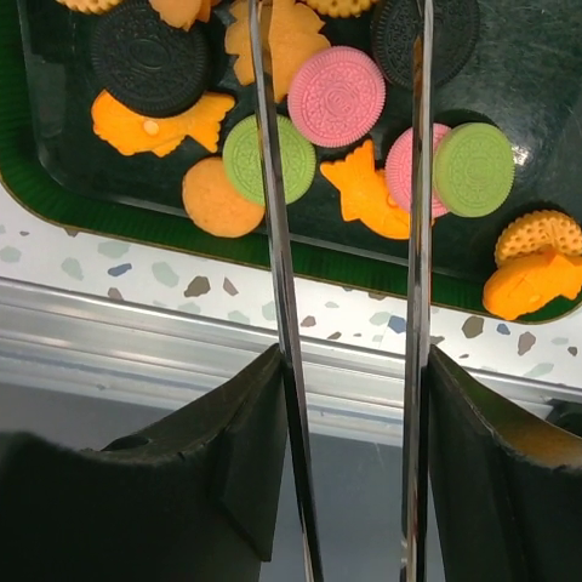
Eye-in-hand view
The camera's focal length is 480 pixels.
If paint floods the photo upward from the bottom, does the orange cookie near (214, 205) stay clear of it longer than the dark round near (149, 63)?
no

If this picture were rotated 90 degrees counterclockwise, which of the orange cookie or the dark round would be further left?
the dark round

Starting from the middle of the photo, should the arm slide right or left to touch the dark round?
left

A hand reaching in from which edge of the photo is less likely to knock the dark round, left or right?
right

